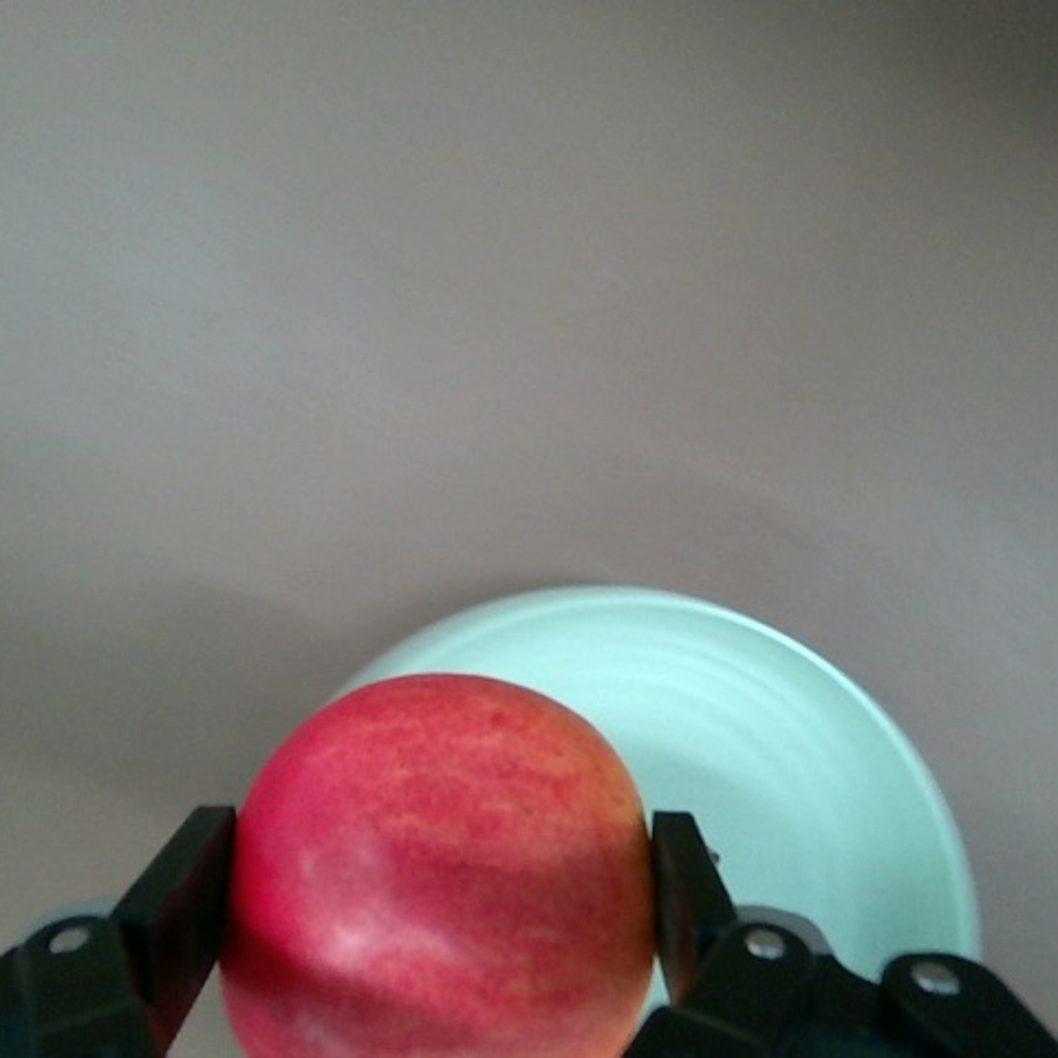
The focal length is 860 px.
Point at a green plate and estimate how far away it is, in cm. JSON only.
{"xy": [737, 728], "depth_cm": 28.2}
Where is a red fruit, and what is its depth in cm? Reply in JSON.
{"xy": [444, 876], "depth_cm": 13.1}
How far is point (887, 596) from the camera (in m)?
0.29
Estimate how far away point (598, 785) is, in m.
0.15
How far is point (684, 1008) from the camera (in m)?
0.09
